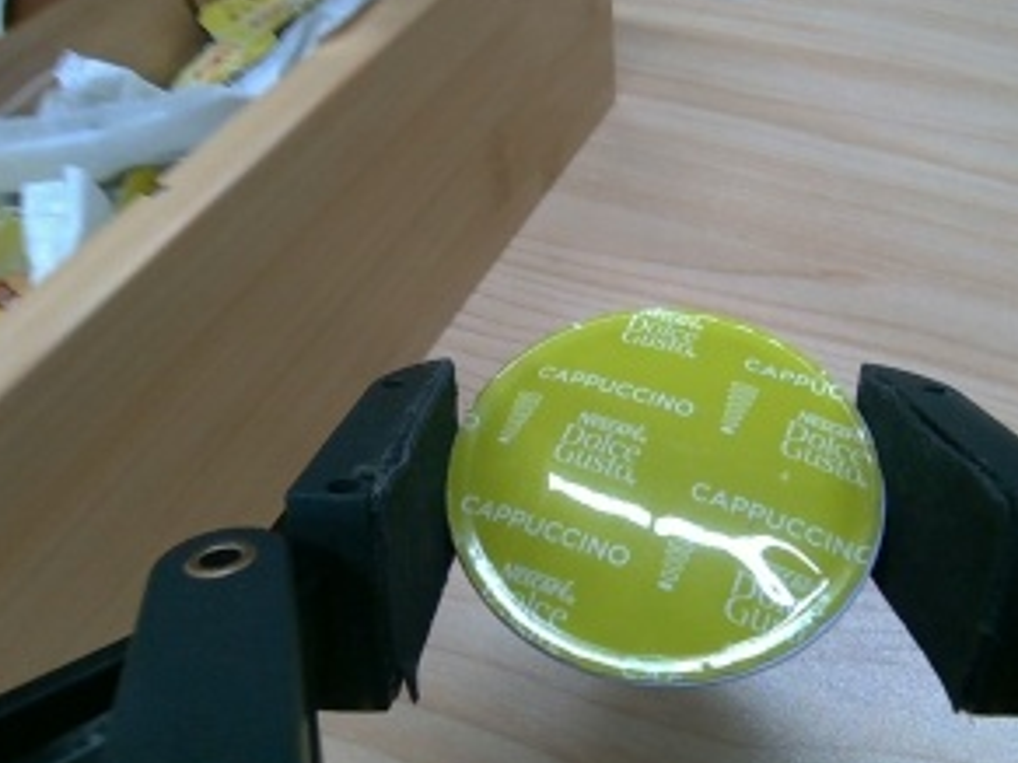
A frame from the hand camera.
1. Before I do anything, I need to know how wide the green lid is.
A. 1.1 centimeters
B. 2.3 centimeters
C. 4.9 centimeters
D. 0.5 centimeters
C
2. What's the distance from my viewpoint to the green lid?
A. 5.1 centimeters
B. 3.2 centimeters
C. 8.2 centimeters
C
